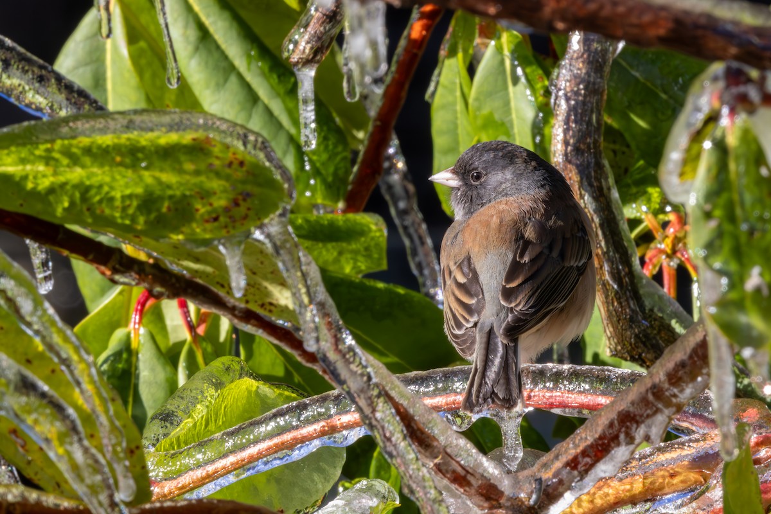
[request] Has the branch seen at (x=604, y=207) got more than 78 cm of space between it and the camera? Return a boolean.
[reply] false
[request] Depth to pixel (x=301, y=417), please. I need it in cm. Leave out the unit.
[reply] 44
[request] Quick check: how far is the green leaf seen at (x=452, y=100) from the dark-eyed junco seen at (x=512, y=266)? I need it in cm. Leave out the unit.
[reply] 10
[request] What distance separates the green leaf seen at (x=452, y=100) from the camera? I need it in cm. Leave out the unit.
[reply] 65
[request] What's the camera's distance to the dark-eyed junco seen at (x=512, y=266)? I need it in cm. Leave out the unit.
[reply] 63
[request] depth of pixel (x=261, y=358)
I need it in cm. Leave out the unit.
[reply] 58
[request] I want to know how far pixel (x=256, y=58) is from the camera. I need it in cm. Leave out the unit.
[reply] 62
